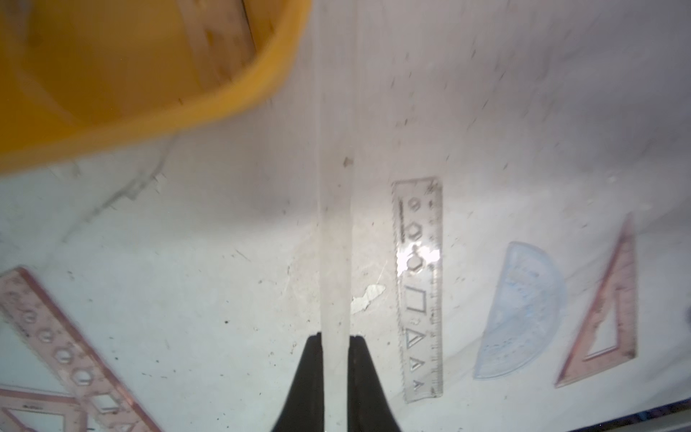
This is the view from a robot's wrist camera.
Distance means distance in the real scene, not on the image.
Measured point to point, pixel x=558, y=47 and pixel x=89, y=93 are 26.0 cm apart.
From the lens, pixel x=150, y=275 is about 15.2 cm away.
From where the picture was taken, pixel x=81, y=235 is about 14.4 cm away.
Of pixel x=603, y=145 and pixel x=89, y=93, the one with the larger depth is pixel x=603, y=145.
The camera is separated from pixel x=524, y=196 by 16.0 cm.
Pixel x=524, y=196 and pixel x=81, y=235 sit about 27.7 cm from each other.
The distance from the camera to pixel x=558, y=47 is 14.1 cm.
